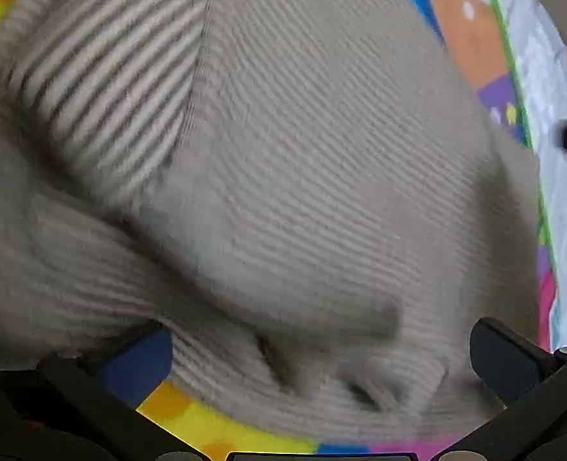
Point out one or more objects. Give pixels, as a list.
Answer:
- beige ribbed knit garment [268,140]

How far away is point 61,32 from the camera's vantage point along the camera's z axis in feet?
0.281

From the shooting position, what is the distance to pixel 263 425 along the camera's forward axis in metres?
0.155

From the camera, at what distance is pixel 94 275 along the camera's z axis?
0.115 metres

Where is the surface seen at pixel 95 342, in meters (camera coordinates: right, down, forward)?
(-0.046, 0.027, 0.110)

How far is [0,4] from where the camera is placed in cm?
10.5

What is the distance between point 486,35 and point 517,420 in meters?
0.338

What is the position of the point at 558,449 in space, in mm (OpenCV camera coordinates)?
(41, 34, 59)

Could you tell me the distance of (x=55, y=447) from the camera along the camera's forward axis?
0.065 meters

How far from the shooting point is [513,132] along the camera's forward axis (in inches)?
13.91

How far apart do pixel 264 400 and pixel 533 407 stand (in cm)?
9.6

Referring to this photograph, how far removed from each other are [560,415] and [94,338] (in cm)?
10.2

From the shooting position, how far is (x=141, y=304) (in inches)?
4.73

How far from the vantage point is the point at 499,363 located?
115 mm

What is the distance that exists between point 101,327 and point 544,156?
1.515ft
